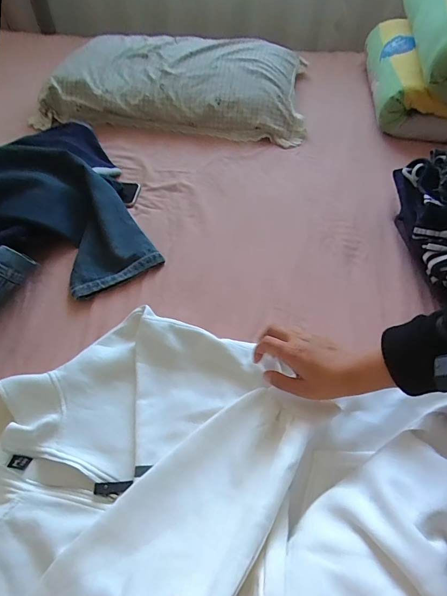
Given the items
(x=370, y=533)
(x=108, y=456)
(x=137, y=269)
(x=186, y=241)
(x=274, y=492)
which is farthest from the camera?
(x=186, y=241)

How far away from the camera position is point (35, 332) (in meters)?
0.559

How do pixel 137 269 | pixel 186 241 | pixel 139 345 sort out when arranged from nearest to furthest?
pixel 139 345, pixel 137 269, pixel 186 241

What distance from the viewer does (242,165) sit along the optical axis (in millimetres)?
851

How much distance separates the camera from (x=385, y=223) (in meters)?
0.726

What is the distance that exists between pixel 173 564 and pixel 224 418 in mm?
165

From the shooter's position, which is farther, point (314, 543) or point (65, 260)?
point (65, 260)

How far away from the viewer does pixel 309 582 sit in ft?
0.955

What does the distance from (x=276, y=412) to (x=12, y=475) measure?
32.1 centimetres

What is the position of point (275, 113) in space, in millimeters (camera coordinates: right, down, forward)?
(137, -481, 920)

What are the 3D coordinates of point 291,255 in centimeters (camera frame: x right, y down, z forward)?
(13.2, -8.3, 68.5)

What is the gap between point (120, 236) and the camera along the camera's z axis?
2.179ft

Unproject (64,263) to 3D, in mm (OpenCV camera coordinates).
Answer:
(-290, -63, 646)

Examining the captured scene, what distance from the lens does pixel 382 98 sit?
101.8 centimetres

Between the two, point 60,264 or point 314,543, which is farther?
point 60,264

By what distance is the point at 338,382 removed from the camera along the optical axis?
419 millimetres

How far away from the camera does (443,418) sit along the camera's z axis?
0.384 m

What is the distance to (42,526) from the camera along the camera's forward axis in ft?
1.259

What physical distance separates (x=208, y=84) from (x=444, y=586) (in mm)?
1042

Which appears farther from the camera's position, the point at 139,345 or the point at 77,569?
the point at 139,345

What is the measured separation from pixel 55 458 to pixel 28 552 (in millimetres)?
92

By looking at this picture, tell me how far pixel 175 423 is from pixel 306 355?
19.2cm

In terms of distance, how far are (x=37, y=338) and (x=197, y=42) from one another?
0.954 m
